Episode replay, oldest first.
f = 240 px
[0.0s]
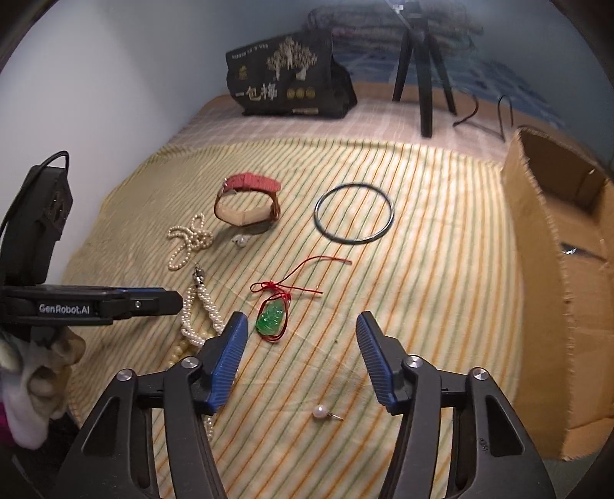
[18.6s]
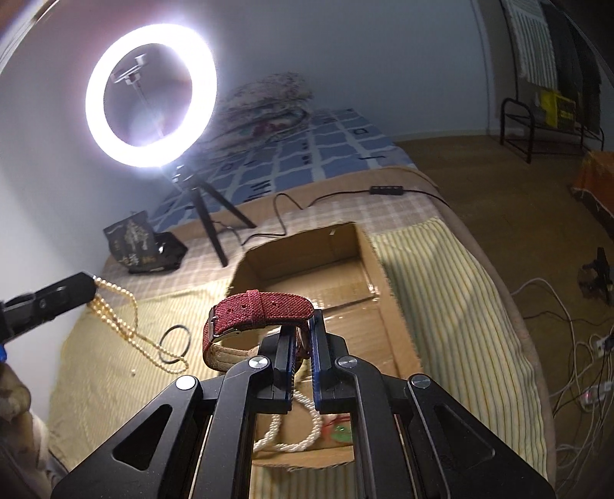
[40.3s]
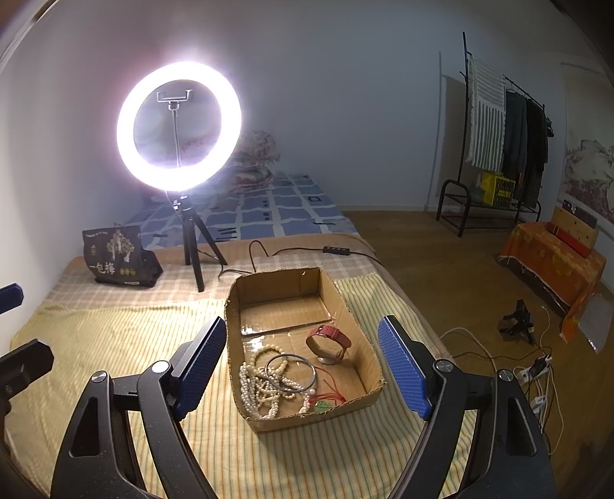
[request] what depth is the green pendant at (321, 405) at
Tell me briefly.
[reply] Roughly 256 millimetres.
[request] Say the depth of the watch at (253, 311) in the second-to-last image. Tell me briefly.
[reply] It's 99 millimetres away.
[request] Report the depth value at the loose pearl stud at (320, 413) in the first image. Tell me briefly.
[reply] Around 117 millimetres.
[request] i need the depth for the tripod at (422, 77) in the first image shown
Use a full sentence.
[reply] The tripod at (422, 77) in the first image shown sits about 209 millimetres away.
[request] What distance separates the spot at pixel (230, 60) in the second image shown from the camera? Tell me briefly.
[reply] I'd say 1051 millimetres.
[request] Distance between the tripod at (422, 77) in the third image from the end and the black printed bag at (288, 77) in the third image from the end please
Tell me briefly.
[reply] Roughly 200 millimetres.
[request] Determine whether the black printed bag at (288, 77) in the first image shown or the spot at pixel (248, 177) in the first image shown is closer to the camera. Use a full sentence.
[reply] The spot at pixel (248, 177) in the first image shown is the nearer one.
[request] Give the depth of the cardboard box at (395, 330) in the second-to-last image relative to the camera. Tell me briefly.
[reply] Approximately 210 millimetres.
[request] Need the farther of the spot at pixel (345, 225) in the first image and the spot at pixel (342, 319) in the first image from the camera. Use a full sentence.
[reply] The farther one is the spot at pixel (345, 225) in the first image.
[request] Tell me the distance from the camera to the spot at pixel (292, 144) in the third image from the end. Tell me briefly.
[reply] Estimated at 283 millimetres.
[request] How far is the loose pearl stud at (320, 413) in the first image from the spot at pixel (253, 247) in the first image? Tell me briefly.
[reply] 144 millimetres or so.
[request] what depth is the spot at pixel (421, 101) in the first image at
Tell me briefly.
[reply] I'd estimate 234 millimetres.
